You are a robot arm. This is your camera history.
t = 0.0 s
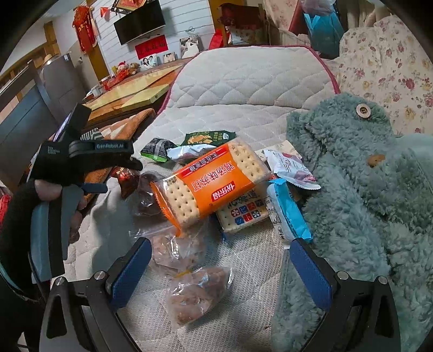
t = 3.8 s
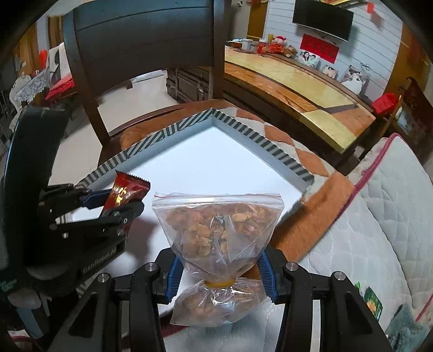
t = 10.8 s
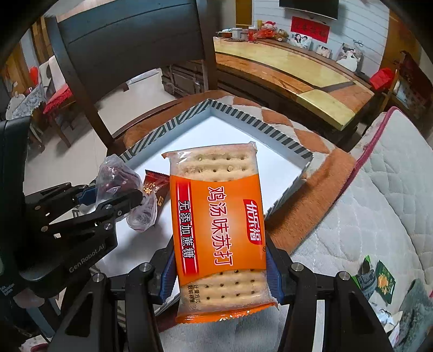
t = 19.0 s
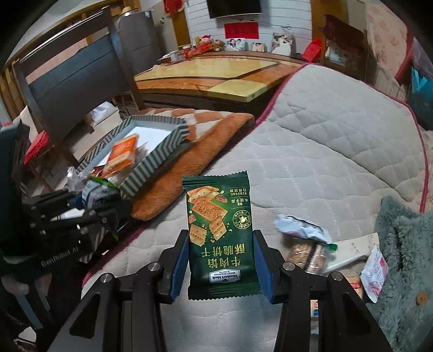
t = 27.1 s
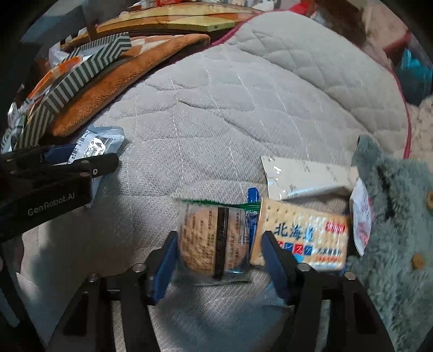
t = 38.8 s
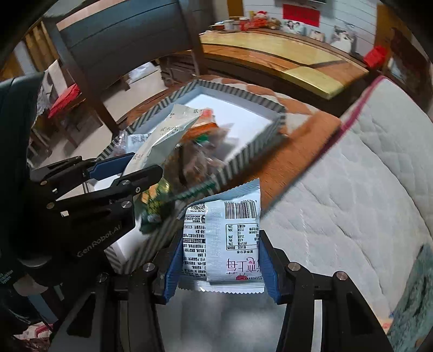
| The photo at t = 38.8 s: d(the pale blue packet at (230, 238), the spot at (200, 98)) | 31.9 cm |
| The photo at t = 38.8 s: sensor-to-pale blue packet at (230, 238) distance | 10.3 cm |
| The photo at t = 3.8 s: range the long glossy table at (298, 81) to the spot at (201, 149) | 74.3 cm |
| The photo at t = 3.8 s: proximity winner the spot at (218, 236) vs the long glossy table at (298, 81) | the spot at (218, 236) |
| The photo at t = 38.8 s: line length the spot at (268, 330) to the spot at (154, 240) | 18.1 cm |
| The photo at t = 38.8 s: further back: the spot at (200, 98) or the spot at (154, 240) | the spot at (200, 98) |
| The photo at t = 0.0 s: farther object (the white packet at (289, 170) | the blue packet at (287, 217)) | the white packet |
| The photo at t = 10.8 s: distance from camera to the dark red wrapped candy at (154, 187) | 21.7 cm |
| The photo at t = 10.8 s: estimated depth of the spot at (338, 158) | 25.6 cm |
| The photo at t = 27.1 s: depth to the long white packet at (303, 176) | 15.0 cm |
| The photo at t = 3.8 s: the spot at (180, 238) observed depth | 9.5 cm |
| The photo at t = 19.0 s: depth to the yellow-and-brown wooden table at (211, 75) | 66.0 cm |
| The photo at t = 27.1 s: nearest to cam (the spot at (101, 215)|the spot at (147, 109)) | the spot at (101, 215) |
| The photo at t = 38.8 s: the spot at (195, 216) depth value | 11.0 cm |
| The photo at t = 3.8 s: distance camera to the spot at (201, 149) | 26.8 cm |
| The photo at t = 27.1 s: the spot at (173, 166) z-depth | 15.0 cm |
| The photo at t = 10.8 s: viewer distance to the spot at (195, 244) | 9.0 cm |
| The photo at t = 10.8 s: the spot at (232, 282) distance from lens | 8.5 cm |
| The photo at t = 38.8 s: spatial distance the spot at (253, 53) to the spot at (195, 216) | 73.0 cm |
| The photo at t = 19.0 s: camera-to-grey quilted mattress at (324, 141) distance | 32.4 cm |
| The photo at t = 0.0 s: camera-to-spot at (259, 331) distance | 12.9 cm |
